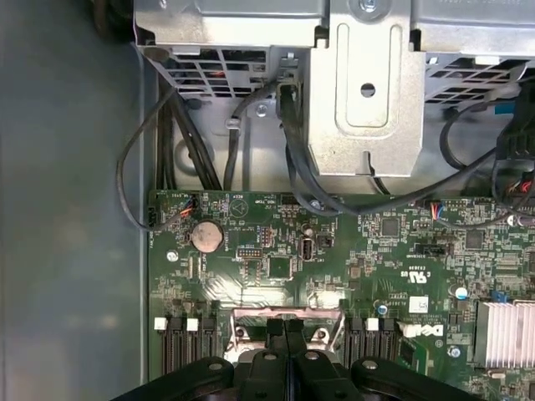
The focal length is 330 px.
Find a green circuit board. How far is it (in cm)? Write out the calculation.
Position in the image: (393, 265)
Edge pixels: (148, 281), (477, 302)
Size in the image = sqrt((477 - 148)**2 + (302 - 281)**2) = 330 px
Physical size ~ 22.6 cm
Distance = focal length * physical size / size in the image = 330 * 22.6 / 330 = 22.6 cm
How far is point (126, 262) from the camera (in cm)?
19.5
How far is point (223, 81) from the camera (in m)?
0.188
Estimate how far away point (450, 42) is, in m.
0.139
